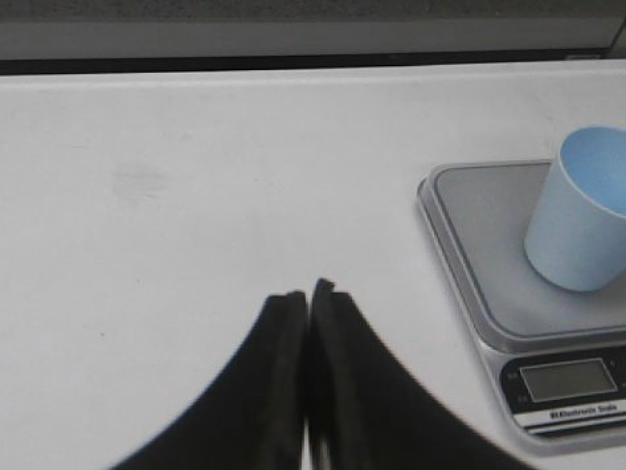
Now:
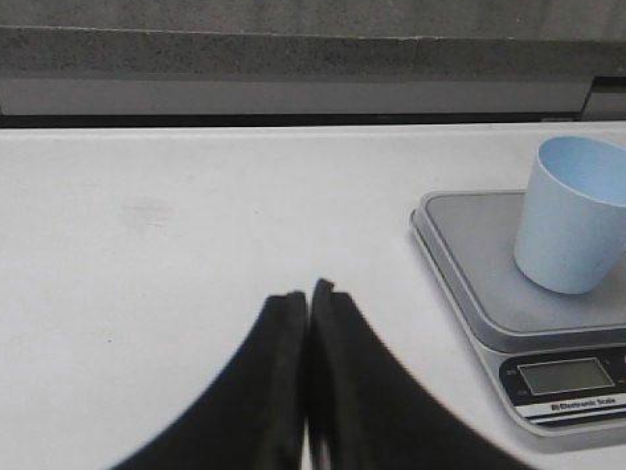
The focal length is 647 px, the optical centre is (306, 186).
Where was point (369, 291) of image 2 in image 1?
[372, 276]
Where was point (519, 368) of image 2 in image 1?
[521, 371]
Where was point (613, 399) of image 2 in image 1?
[614, 405]
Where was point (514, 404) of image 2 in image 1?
[512, 412]
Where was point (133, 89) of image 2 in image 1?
[121, 32]
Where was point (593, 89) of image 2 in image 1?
[625, 24]
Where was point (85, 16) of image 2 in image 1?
out of view
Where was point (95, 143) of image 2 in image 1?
[84, 94]
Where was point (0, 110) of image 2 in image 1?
out of view
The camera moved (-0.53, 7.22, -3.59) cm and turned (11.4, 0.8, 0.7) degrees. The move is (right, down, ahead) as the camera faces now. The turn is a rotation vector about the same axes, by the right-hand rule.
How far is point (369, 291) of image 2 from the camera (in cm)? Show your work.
In image 1: (372, 276)
Lens distortion: small
Corrected for the turn = (372, 276) rotated by (-11.4, -0.8, -0.7) degrees = (368, 412)
Disparity in y = 412 - 291 = 121 px
Pixels from centre = 412 - 186 = 226 px
Depth = (focal length × move down - pixels from centre × move ahead) / disparity = (647 × 7.22 - 226 × (-3.59)) / 121 = (4671.34 - (-811.34)) / 121 = 5482.68 / 121 = 45.3 cm
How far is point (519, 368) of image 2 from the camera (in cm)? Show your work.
In image 1: (521, 371)
Lens distortion: small
Corrected for the turn = (521, 371) rotated by (-11.4, -0.8, -0.7) degrees = (531, 517)
Disparity in y = 517 - 368 = 149 px
Pixels from centre = 517 - 186 = 331 px
Depth = (focal length × move down - pixels from centre × move ahead) / disparity = (647 × 7.22 - 331 × (-3.59)) / 149 = (4671.34 - (-1188.29)) / 149 = 5859.63 / 149 = 39.3 cm
